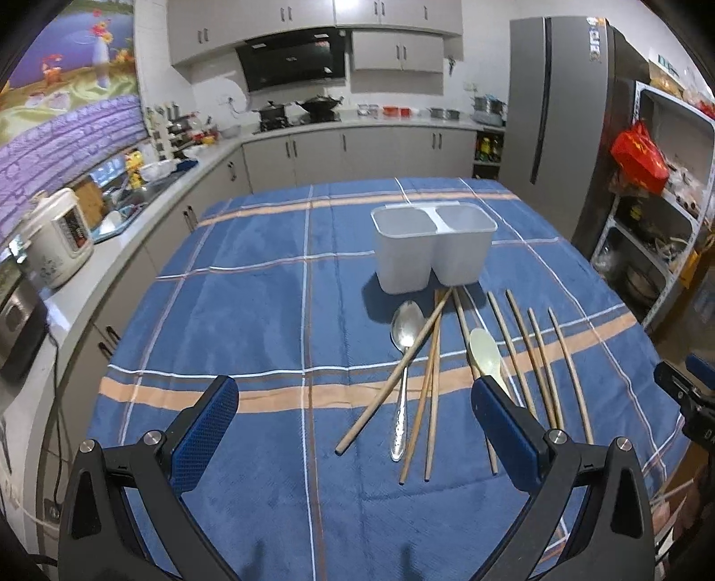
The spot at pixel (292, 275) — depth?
39cm

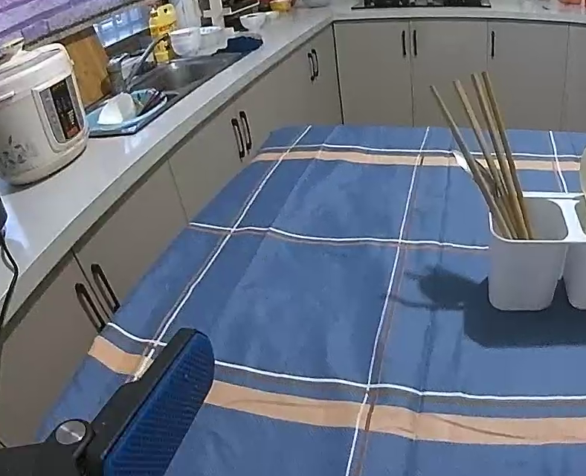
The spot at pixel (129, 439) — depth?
8cm

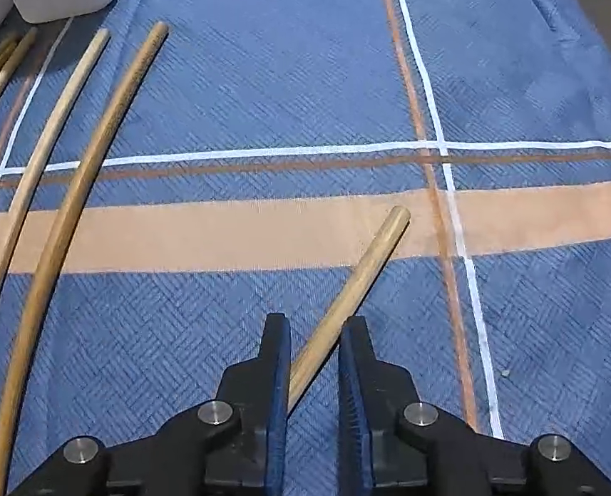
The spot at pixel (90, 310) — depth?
13cm

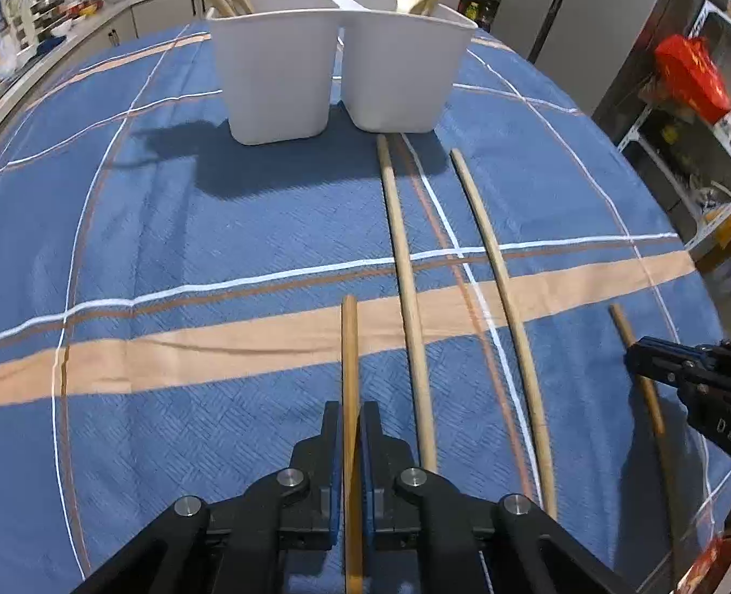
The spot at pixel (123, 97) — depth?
22cm

